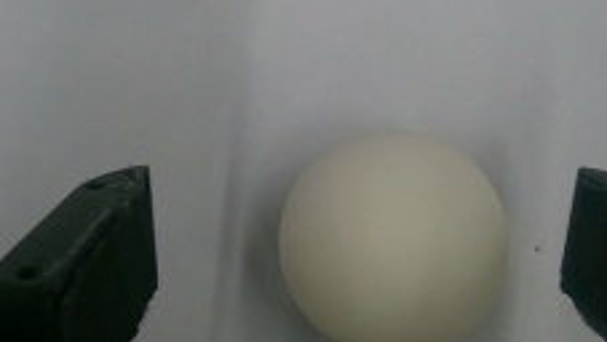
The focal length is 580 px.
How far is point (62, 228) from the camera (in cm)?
7.6
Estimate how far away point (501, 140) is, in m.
0.131
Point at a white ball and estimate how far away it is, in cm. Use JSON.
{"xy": [394, 223], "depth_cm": 9.7}
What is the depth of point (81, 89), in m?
0.138
